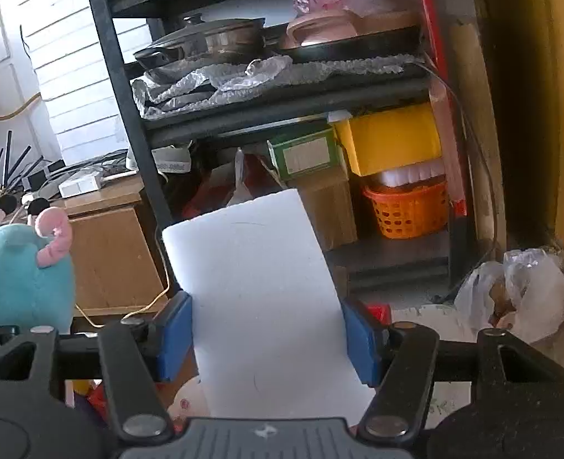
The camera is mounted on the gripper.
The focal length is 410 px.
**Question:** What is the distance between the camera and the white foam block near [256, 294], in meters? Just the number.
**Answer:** 0.132

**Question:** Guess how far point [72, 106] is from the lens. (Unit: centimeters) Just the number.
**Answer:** 99.1

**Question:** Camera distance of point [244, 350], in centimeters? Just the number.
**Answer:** 12.7

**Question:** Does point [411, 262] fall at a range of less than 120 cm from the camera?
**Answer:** Yes.

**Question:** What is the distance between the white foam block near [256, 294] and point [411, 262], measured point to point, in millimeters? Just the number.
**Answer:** 715

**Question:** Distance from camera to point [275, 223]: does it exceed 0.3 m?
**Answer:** No.

